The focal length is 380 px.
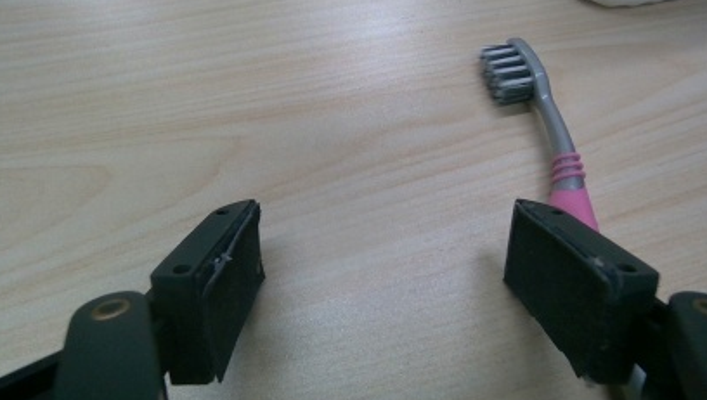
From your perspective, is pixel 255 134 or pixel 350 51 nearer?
pixel 255 134

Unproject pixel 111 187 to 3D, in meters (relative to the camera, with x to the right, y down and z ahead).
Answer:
(-0.079, -0.004, 0.120)

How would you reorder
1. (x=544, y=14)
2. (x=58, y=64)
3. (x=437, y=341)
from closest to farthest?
(x=437, y=341) < (x=58, y=64) < (x=544, y=14)

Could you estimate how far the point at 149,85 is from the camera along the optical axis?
0.143m

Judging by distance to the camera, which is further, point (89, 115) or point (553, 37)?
point (553, 37)

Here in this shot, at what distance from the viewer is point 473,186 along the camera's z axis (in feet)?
0.404

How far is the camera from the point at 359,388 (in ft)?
0.307

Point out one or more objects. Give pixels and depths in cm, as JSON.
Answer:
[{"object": "pink handle", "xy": [574, 194], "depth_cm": 10.8}]

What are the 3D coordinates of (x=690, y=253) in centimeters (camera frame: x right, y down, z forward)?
(10.1, 1.6, 11.3)

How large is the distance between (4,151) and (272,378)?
4.77 inches

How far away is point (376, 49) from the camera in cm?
15.5

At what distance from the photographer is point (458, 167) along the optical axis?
0.416ft

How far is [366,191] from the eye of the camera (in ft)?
0.399

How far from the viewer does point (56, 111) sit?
135 millimetres

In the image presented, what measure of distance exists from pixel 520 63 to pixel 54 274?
0.167 metres

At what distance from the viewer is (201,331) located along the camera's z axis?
0.063 m

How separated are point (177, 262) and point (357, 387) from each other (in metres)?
0.056

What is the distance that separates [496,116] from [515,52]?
27 mm
